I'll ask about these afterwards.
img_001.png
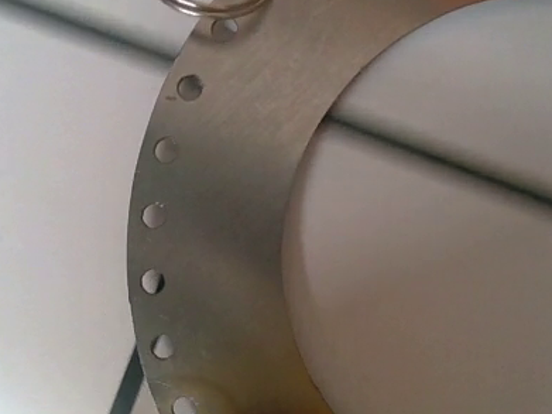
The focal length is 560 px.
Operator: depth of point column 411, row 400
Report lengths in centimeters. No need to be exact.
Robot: 10
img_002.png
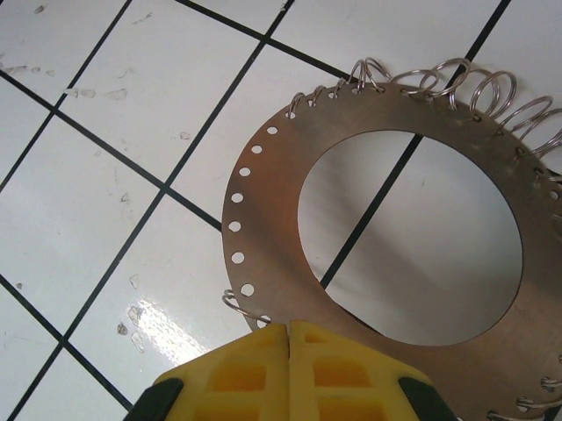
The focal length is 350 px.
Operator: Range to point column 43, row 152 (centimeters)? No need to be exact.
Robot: 21
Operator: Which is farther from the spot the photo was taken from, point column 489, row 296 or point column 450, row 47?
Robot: point column 450, row 47
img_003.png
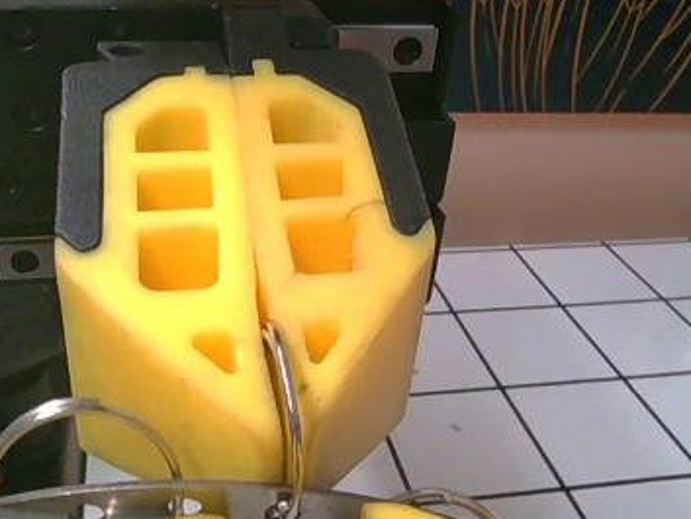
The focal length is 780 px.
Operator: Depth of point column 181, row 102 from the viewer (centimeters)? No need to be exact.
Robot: 11
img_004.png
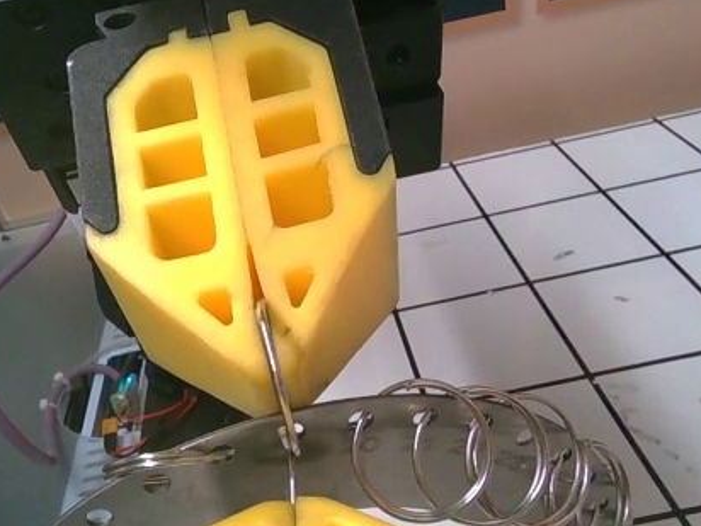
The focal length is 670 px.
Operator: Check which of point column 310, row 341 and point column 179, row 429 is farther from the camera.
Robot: point column 179, row 429
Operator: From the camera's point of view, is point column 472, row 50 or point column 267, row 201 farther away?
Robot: point column 472, row 50
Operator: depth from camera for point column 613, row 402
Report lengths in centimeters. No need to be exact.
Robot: 41
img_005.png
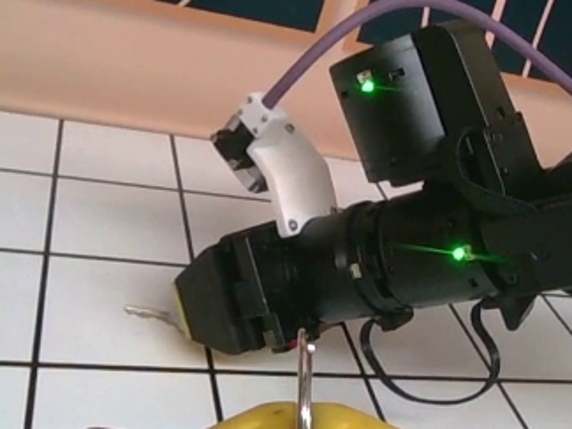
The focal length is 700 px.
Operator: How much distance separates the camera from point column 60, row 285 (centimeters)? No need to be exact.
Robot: 44
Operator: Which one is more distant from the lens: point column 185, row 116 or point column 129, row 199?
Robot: point column 185, row 116
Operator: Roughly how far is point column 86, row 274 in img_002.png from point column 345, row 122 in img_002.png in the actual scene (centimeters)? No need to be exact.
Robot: 16
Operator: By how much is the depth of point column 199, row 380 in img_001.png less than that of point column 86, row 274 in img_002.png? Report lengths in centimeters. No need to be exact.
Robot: 9
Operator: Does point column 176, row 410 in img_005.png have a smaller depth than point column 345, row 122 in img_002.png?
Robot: no
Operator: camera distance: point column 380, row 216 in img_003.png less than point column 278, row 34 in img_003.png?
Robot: yes
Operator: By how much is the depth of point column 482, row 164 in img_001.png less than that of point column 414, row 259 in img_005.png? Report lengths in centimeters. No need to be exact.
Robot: 22
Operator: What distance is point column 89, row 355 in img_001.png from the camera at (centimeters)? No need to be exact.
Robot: 10
